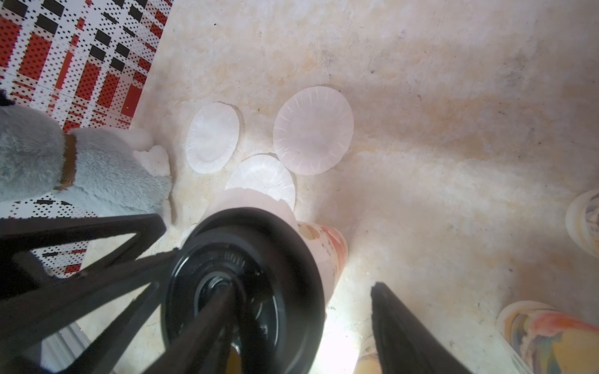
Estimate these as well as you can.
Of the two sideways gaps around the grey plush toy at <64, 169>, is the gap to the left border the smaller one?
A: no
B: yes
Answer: B
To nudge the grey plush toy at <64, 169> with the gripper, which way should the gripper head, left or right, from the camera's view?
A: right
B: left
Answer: B
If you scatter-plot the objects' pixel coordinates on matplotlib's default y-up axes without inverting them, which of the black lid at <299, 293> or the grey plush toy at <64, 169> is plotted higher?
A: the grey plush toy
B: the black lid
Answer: B
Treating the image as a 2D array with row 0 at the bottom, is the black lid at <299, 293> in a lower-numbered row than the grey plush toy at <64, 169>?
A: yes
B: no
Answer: A
